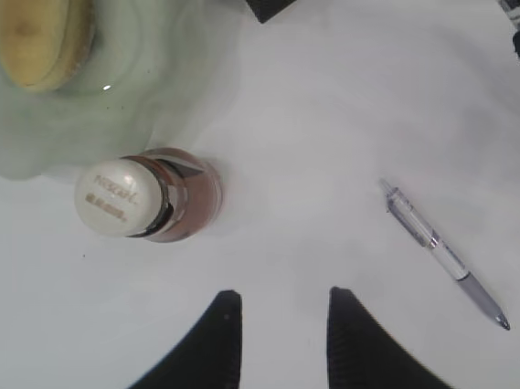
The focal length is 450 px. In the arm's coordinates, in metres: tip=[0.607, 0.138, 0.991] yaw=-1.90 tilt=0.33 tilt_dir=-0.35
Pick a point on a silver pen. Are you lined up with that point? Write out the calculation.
Silver pen: pixel (399, 205)
Where the gripper would land: (277, 235)
Offset right in the picture ≈ 0.091 m
Offset up in the picture ≈ 0.024 m
Picture right, in the arm's axes = (cos(yaw), sin(yaw)) = (cos(-1.90), sin(-1.90)) = (-0.323, -0.946)
Picture up, in the arm's axes = (-sin(yaw), cos(yaw)) = (0.946, -0.323)
Move = offset right × picture right + offset up × picture up = 0.091 × (-0.323, -0.946) + 0.024 × (0.946, -0.323) = (-0.007, -0.094) m
New position = tip + move = (0.607, 0.138) + (-0.007, -0.094) = (0.600, 0.044) m
Distance to move = √((-0.007)² + (-0.094)²) = 0.094 m
Lined up (within 0.02 m)? 0.094 ≥ 0.02, so no
